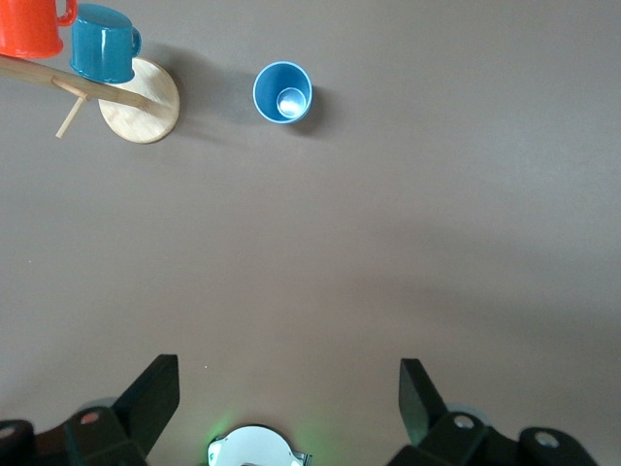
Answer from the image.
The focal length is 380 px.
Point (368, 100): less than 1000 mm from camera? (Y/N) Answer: Y.
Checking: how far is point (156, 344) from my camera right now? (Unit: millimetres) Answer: Approximately 707 mm.
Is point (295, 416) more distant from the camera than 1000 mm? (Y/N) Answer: N.
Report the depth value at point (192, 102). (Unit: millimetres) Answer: Approximately 608 mm.
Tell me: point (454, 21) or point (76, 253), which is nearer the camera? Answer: Point (454, 21).
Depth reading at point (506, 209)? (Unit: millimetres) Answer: Approximately 615 mm.
